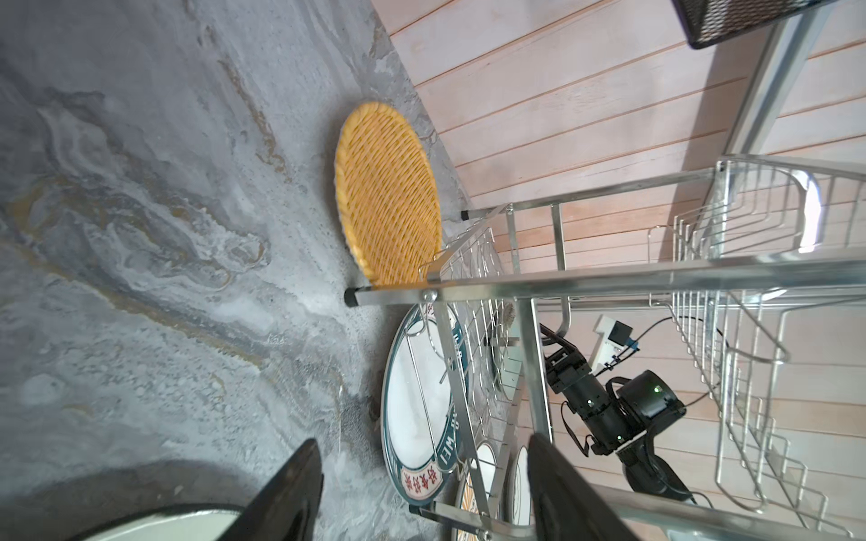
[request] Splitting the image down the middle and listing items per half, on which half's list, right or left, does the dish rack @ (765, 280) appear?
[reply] Right
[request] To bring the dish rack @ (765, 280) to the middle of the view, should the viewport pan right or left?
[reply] Right
